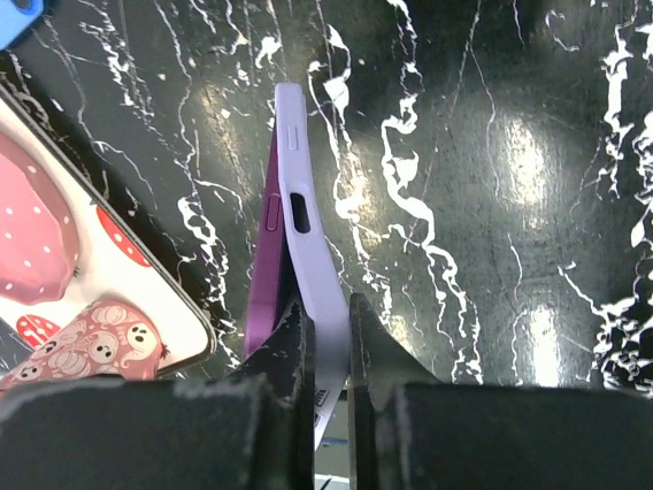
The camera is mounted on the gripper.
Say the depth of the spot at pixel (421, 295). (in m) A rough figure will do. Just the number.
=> 0.32
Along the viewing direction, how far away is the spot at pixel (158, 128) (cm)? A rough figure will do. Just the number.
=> 32
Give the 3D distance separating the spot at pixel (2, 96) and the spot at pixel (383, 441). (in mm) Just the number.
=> 392
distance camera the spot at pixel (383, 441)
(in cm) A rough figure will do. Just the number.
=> 5
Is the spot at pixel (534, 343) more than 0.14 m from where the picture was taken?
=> Yes
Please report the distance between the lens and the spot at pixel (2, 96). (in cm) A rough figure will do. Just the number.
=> 33
